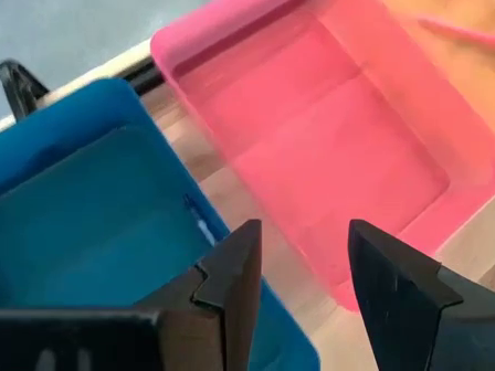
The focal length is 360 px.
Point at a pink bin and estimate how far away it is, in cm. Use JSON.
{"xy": [350, 138], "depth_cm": 34.1}
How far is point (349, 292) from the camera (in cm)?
30.0
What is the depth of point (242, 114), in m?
0.33
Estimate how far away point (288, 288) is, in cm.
30.1
